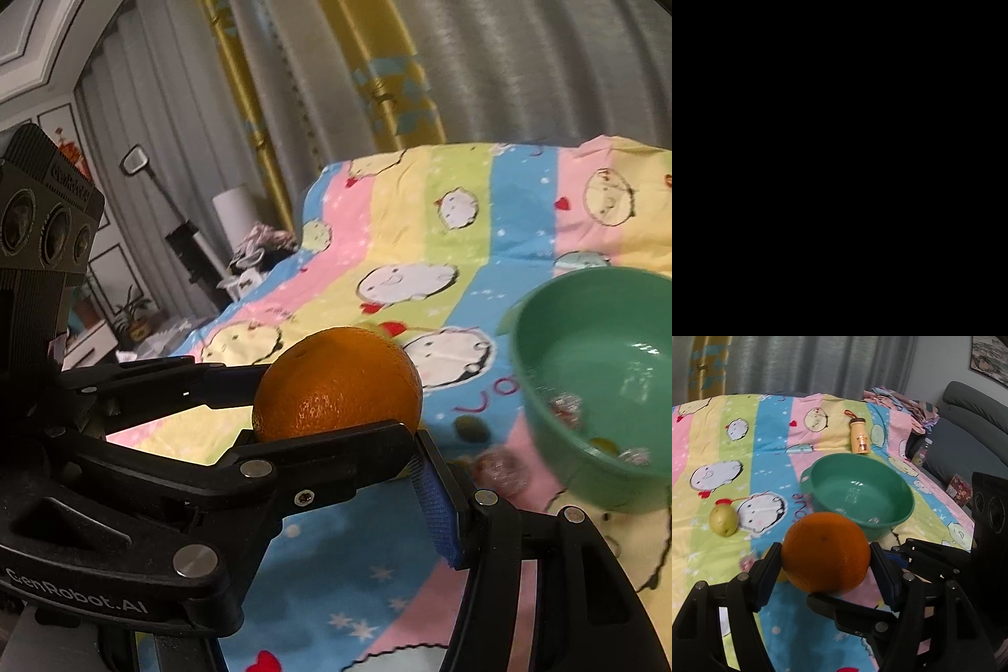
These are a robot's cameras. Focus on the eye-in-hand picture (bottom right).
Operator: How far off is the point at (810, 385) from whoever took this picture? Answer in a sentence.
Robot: The point at (810, 385) has a depth from the camera of 79.7 cm.
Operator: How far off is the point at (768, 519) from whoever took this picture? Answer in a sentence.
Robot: The point at (768, 519) has a depth from the camera of 27.3 cm.
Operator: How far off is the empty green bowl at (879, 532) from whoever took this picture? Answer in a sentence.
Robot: The empty green bowl at (879, 532) has a depth from the camera of 24.5 cm.
